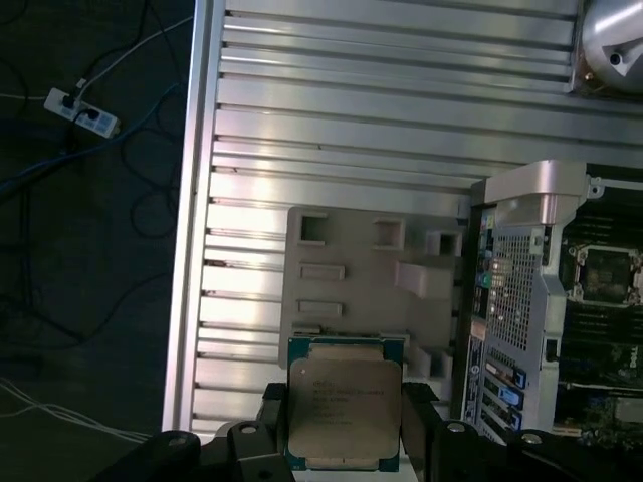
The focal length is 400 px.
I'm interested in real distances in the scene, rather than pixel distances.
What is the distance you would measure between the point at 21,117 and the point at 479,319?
152.8 cm

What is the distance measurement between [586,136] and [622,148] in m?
0.05

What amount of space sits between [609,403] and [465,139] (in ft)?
1.26

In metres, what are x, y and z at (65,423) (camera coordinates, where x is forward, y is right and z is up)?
(1.331, -0.860, -0.598)

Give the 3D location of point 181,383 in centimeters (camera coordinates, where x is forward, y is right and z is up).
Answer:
(51.0, -17.8, -17.6)

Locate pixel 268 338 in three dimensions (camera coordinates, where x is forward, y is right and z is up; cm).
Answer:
(50.9, -6.5, -11.8)

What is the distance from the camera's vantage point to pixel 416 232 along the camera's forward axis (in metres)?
0.51

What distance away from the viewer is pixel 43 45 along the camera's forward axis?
4.266 ft

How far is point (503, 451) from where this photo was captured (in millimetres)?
109

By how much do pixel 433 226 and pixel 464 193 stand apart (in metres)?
0.06

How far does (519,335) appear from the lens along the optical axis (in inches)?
15.24

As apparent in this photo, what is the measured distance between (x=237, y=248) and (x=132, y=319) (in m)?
0.99

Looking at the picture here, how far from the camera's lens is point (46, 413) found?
1.33 meters

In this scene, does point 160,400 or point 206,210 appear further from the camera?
point 160,400

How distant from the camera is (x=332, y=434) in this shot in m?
0.15

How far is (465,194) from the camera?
1.684 ft

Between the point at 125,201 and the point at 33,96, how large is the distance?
46.4 centimetres

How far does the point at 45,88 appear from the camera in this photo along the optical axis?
1.30 m

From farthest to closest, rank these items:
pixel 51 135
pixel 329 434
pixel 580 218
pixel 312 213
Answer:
pixel 51 135, pixel 580 218, pixel 312 213, pixel 329 434

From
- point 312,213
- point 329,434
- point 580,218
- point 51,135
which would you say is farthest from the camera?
point 51,135

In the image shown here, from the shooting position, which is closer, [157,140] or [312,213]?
[312,213]

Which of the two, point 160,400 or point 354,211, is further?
point 160,400

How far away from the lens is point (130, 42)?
130.4cm
